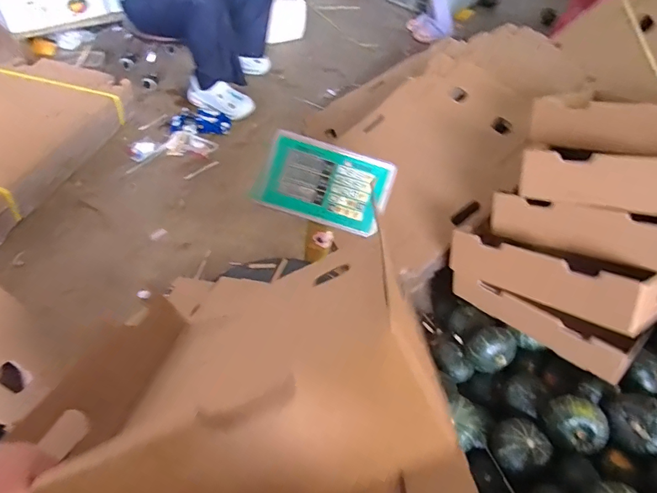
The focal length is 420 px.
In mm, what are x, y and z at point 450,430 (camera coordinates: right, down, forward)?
(65, 99, 225)

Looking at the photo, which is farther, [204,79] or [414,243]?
[204,79]

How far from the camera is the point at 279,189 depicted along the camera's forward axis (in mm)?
826

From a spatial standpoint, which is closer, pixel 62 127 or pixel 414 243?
pixel 414 243

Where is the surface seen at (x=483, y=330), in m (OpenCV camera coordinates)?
(0.323, 0.174, 0.871)

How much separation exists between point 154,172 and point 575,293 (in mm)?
1173

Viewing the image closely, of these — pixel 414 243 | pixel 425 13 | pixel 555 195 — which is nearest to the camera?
pixel 555 195

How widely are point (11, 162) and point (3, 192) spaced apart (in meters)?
0.277

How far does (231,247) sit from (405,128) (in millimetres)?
603

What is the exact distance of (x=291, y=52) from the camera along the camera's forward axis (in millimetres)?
1945

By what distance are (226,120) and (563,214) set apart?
1.111 meters

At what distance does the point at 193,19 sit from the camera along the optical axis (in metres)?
1.312

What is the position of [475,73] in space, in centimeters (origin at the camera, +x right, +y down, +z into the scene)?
(41.1, -48.5, 117.5)

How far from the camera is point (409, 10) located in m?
2.577

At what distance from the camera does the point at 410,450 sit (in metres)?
0.229

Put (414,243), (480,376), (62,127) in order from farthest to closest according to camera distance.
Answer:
(62,127) → (414,243) → (480,376)

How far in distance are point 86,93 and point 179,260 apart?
2.562 ft

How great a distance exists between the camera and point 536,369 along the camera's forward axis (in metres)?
0.901

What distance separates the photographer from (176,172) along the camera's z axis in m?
1.306

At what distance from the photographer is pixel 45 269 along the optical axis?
1044 millimetres

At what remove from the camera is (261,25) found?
1.661 metres

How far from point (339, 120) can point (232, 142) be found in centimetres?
38.2

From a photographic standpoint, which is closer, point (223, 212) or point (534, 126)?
point (534, 126)
